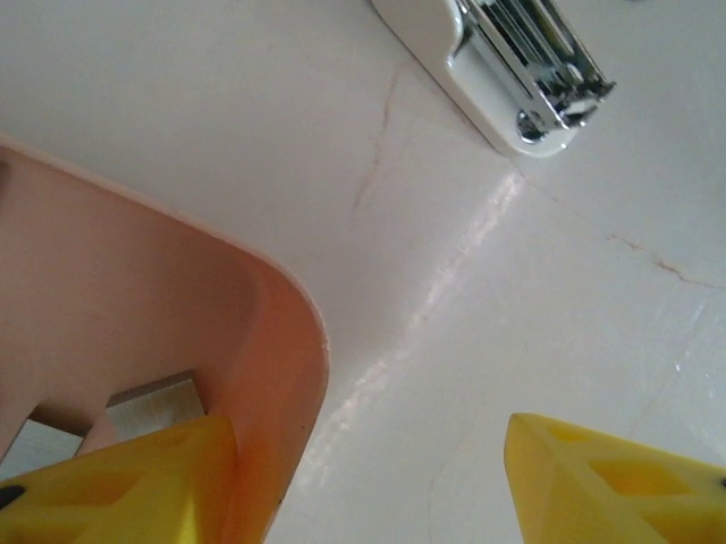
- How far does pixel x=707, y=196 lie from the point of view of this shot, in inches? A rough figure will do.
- 6 inches from the camera.
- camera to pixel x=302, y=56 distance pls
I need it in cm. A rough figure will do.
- About 10 centimetres from the camera.
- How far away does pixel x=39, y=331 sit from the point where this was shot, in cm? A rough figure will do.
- 10 centimetres or so.
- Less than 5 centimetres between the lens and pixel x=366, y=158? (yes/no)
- No.
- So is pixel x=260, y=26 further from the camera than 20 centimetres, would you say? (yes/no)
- No.
